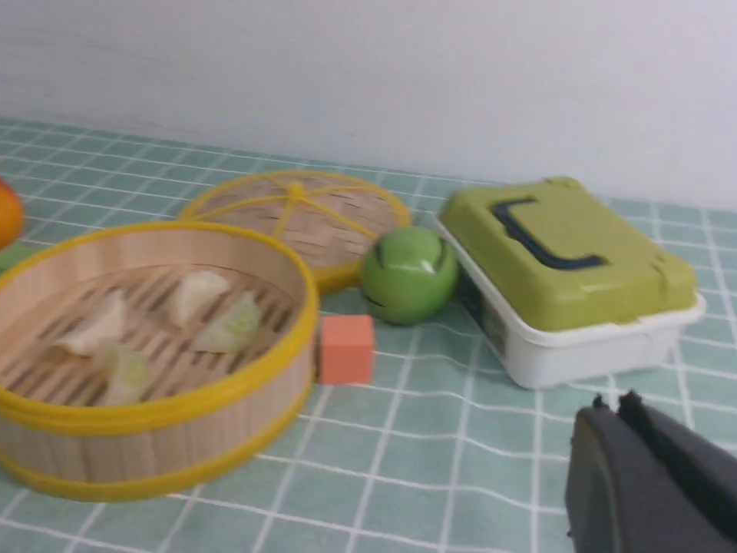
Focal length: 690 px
How far does the camera sit from the point at 107,115? Round it.
=> 87 cm.
How far off is the point at 432,522 from whoever took this picture? Round it.
=> 38 cm.
Depth-wise, the point at 398,88 or the point at 316,458: which comes first?
=> The point at 316,458.
is the point at 652,441 nearer to camera compared to the point at 69,187
Return a boolean.
=> True
What distance separates the point at 182,200 from the camera? Round it.
=> 72 cm.
